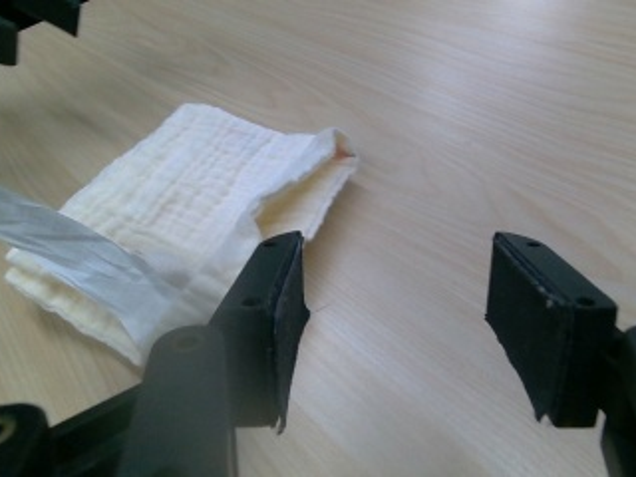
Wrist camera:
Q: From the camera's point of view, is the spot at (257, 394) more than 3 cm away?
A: Yes.
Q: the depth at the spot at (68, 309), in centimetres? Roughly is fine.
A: 21 cm.
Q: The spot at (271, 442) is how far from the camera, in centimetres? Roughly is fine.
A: 17 cm.
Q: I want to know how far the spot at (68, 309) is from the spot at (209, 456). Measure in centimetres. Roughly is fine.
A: 19 cm.
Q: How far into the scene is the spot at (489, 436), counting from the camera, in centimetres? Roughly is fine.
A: 15 cm.
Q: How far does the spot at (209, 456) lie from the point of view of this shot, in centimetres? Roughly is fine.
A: 5 cm.
